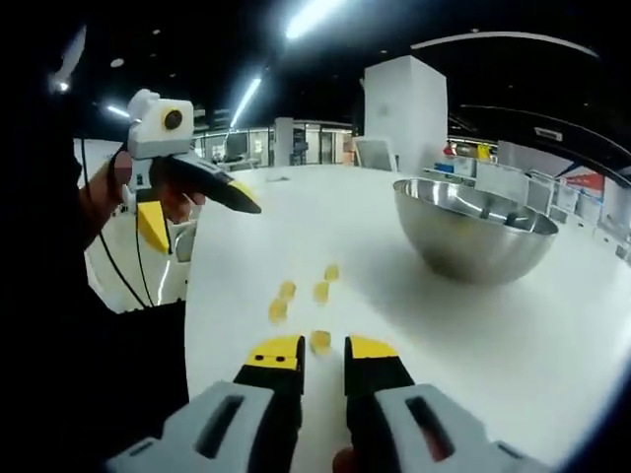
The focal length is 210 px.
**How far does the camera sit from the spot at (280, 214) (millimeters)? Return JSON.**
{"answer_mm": 403}

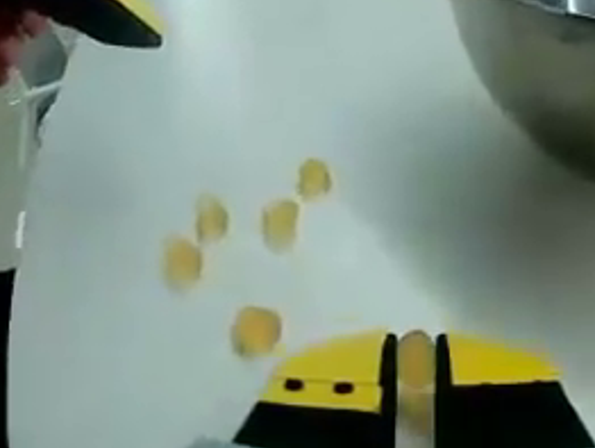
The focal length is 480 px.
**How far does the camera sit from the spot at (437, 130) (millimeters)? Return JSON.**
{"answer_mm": 236}

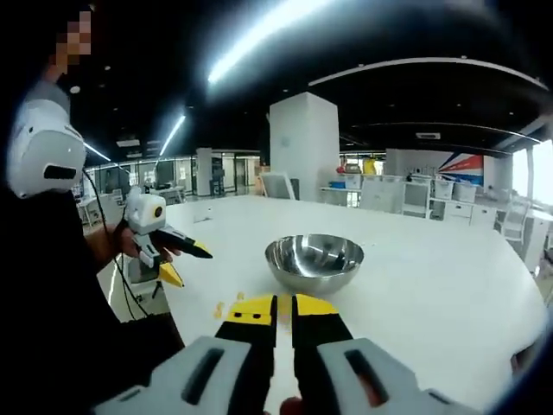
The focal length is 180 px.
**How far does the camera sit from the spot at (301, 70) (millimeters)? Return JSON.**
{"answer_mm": 2440}

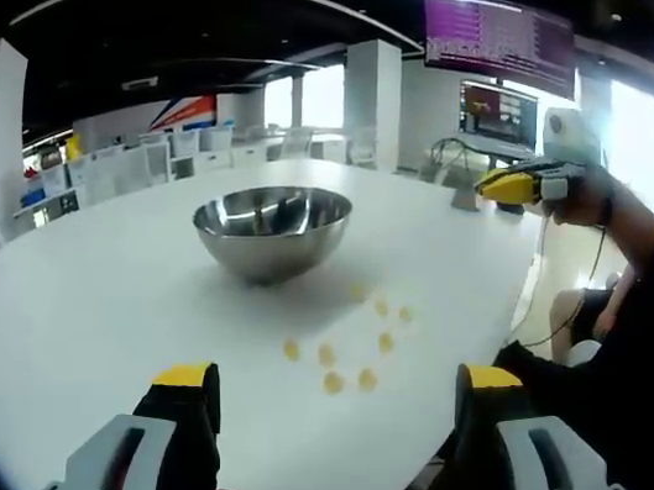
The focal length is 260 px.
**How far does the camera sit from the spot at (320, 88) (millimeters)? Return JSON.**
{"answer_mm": 5199}

